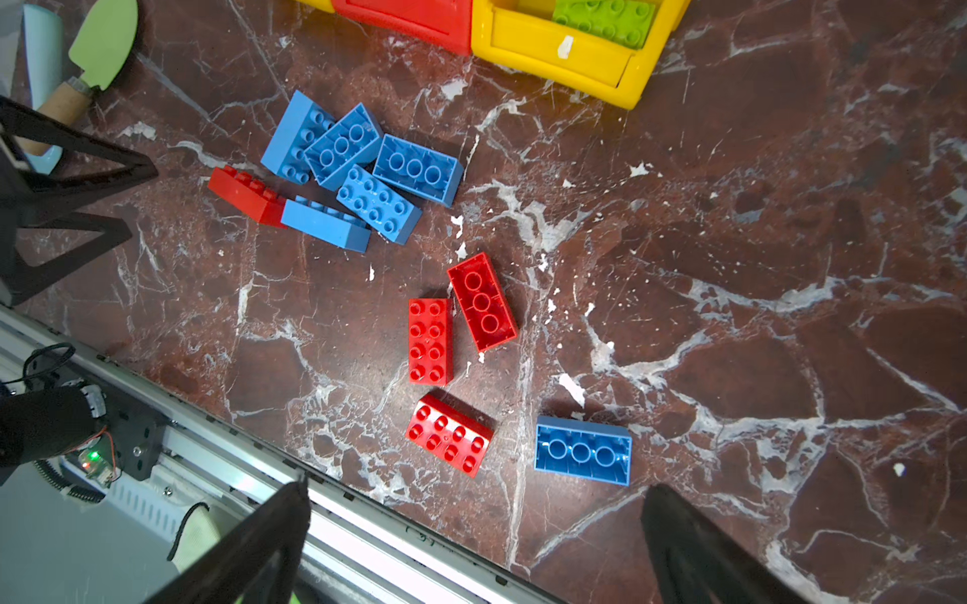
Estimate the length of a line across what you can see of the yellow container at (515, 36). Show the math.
Physical span ≈ 11.8 cm
Opposite edges: (475, 54), (660, 54)
Apparent span = 660 - 475 = 185 px
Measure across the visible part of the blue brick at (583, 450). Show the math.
Physical span ≈ 6.5 cm
Opposite edges: (536, 443), (630, 457)
Apparent span = √((630 - 536)² + (457 - 443)²) = 95 px
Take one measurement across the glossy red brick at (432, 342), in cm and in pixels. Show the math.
Physical span ≈ 3.5 cm
Opposite edges: (409, 342), (452, 342)
Apparent span = 452 - 409 = 43 px
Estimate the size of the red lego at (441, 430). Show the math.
Physical span ≈ 6.1 cm
Opposite edges: (414, 414), (484, 455)
Apparent span = √((484 - 414)² + (455 - 414)²) = 81 px
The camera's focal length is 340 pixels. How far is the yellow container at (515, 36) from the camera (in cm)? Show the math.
Distance = focal length × physical span / apparent span = 340 × 11.8 / 185 = 21.7 cm
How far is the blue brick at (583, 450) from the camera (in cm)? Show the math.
Distance = focal length × physical span / apparent span = 340 × 6.5 / 95 = 23.3 cm
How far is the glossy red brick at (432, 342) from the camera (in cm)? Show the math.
Distance = focal length × physical span / apparent span = 340 × 3.5 / 43 = 27.7 cm
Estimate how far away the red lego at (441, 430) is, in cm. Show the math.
Distance = focal length × physical span / apparent span = 340 × 6.1 / 81 = 25.6 cm
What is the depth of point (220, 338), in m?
0.341
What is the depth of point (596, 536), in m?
0.261
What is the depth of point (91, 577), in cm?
38.7
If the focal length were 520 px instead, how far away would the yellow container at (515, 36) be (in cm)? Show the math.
Distance = focal length × physical span / apparent span = 520 × 11.8 / 185 = 33.2 cm
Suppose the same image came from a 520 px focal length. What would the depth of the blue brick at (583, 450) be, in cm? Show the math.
Distance = focal length × physical span / apparent span = 520 × 6.5 / 95 = 35.6 cm
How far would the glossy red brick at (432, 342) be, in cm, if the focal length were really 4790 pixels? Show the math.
Distance = focal length × physical span / apparent span = 4790 × 3.5 / 43 = 389.9 cm
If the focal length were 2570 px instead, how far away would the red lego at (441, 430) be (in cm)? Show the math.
Distance = focal length × physical span / apparent span = 2570 × 6.1 / 81 = 193.5 cm
